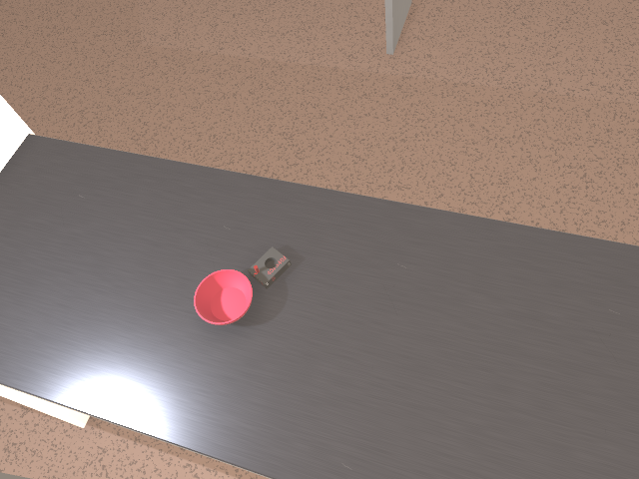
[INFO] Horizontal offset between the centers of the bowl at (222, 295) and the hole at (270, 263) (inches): 4 in
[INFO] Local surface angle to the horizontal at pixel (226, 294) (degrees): 0°
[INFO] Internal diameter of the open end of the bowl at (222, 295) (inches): 4 in
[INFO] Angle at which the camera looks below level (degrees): 58°
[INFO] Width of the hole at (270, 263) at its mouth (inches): 1 in
